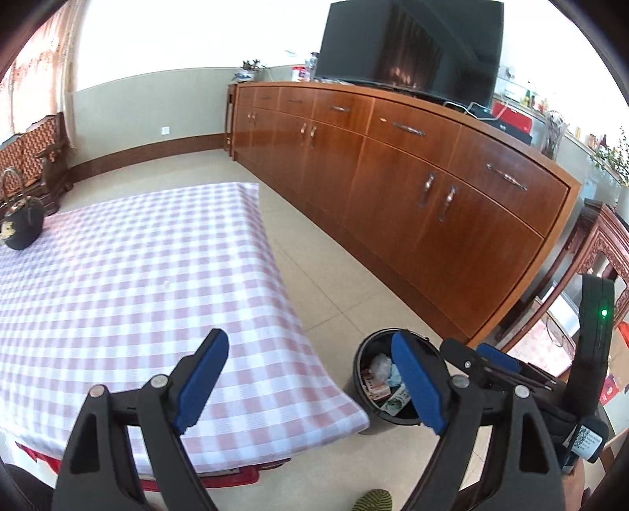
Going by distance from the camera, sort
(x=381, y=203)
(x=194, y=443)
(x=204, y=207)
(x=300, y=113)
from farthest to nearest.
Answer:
(x=300, y=113) > (x=381, y=203) > (x=204, y=207) > (x=194, y=443)

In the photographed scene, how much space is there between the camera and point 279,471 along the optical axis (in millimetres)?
432

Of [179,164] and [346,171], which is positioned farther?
[179,164]

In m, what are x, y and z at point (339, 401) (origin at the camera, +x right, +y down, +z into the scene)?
(0.032, 0.130, 0.208)

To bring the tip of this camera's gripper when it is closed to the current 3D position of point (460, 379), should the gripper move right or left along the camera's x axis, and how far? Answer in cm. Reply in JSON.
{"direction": "right", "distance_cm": 5.8}

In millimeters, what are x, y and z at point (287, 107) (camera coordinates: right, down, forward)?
(-111, -946, 1180)

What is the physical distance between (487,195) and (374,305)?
0.590m

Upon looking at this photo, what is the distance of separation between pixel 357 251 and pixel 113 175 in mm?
2355

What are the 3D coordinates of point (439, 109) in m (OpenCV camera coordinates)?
(0.424, -0.508, 0.558)

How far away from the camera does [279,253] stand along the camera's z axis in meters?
1.085

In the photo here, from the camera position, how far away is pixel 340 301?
36.16 inches

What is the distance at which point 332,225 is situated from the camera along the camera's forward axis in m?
1.196

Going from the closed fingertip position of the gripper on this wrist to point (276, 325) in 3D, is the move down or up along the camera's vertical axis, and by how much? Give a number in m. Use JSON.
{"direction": "down", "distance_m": 0.026}

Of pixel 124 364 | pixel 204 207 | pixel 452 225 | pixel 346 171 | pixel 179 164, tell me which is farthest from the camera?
pixel 179 164

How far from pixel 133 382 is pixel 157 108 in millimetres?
2627

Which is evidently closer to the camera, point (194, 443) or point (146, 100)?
point (194, 443)

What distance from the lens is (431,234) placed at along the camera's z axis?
2.468 feet

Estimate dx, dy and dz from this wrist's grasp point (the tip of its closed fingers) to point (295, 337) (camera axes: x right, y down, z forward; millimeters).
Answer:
(-13, 43, 131)

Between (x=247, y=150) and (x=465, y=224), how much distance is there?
5.611ft

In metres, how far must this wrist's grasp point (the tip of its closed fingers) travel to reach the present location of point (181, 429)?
0.086

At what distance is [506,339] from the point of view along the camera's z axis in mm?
625

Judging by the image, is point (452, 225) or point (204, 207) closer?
point (204, 207)

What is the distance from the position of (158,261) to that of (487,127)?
2.782ft

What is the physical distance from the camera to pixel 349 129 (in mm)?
896

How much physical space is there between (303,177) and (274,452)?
50.91 inches

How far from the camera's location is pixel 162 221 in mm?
370

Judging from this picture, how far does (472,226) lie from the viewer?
0.615 meters
